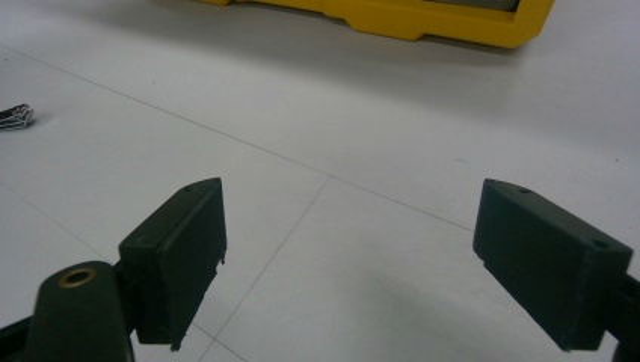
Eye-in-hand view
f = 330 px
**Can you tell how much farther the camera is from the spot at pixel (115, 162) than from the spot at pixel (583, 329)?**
135 mm

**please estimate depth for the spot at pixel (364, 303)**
132 mm

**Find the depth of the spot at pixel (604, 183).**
156 mm

